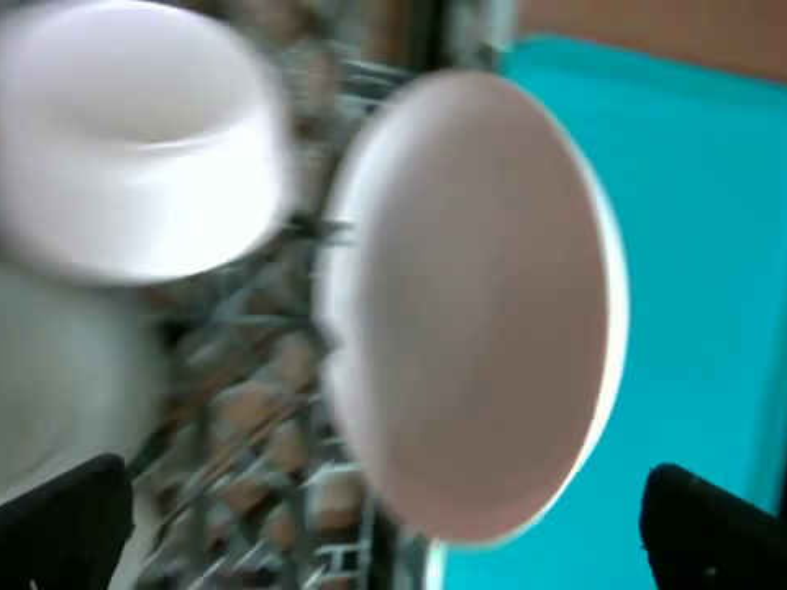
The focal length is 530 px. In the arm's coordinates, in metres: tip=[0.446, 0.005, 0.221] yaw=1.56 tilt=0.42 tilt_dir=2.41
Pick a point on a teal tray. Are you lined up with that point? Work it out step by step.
Teal tray: pixel (712, 145)
Spot straight below the gripper: (277, 302)
Error right in the picture ≈ 0.306 m
Error up in the picture ≈ 0.103 m
Picture right, in the arm's axes = (cos(yaw), sin(yaw)) = (cos(1.56), sin(1.56)) = (0.011, 1.000)
Picture up, in the arm's axes = (-sin(yaw), cos(yaw)) = (-1.000, 0.011)
Move = error right × picture right + error up × picture up = 0.306 × (0.011, 1.000) + 0.103 × (-1.000, 0.011) = (-0.100, 0.307) m
Goal = tip + move = (0.446, 0.005) + (-0.100, 0.307) = (0.346, 0.312) m
Distance to move = √((-0.100)² + 0.307²) = 0.323 m
Lined up (within 0.02 m)? 0.323 ≥ 0.02, so no
